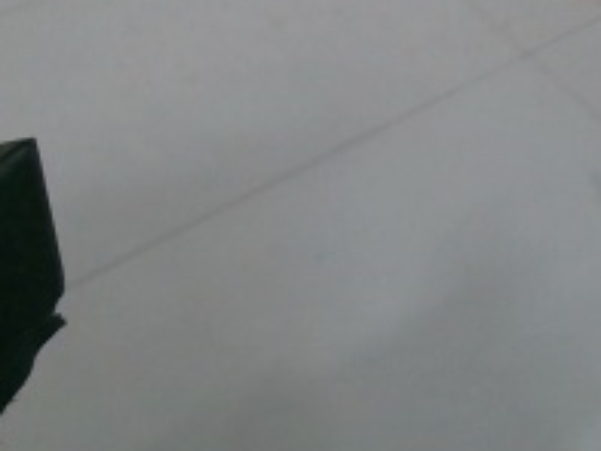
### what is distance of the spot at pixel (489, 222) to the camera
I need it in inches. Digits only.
6.6

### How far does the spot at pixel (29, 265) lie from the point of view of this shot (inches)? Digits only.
3.3

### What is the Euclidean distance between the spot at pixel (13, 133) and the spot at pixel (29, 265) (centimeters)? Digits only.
10.3

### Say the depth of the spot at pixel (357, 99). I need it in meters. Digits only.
0.187

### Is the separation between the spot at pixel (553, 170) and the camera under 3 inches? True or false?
false

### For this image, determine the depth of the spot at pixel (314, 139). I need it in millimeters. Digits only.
178

